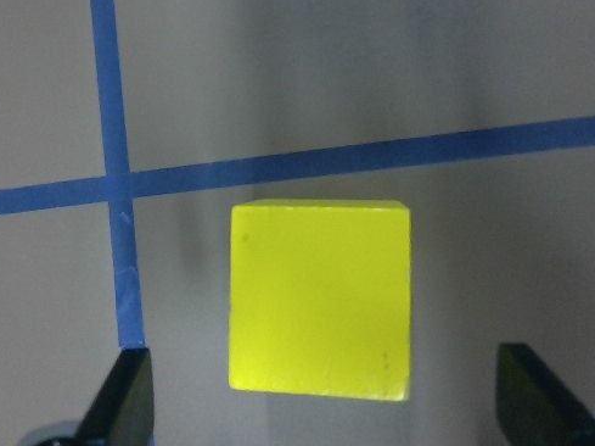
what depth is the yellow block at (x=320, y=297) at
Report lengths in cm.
16.7 cm
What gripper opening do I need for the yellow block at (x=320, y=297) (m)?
0.053 m
